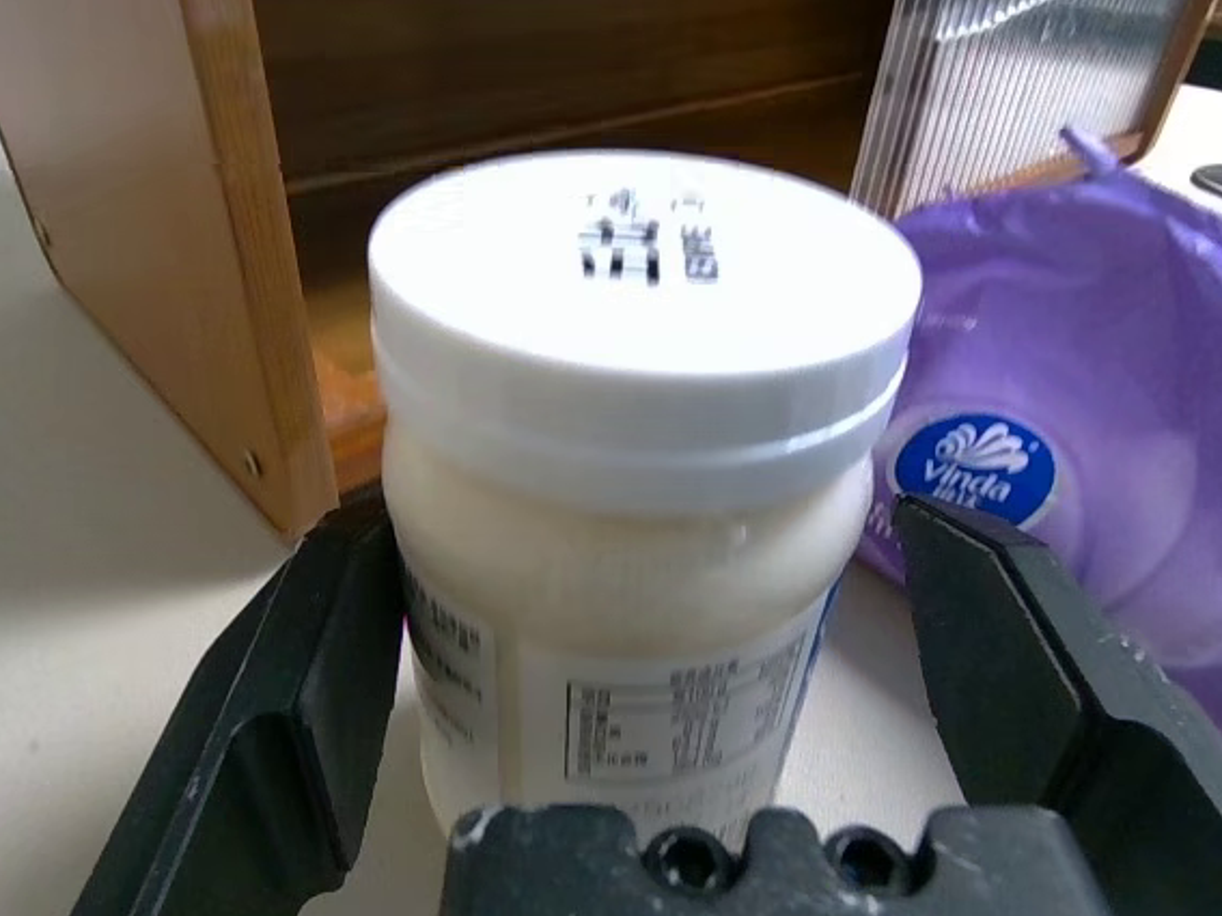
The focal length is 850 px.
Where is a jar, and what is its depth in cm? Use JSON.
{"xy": [641, 354], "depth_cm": 6.4}
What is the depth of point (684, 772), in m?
0.09
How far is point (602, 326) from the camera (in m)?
0.07
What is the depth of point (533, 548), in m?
0.08
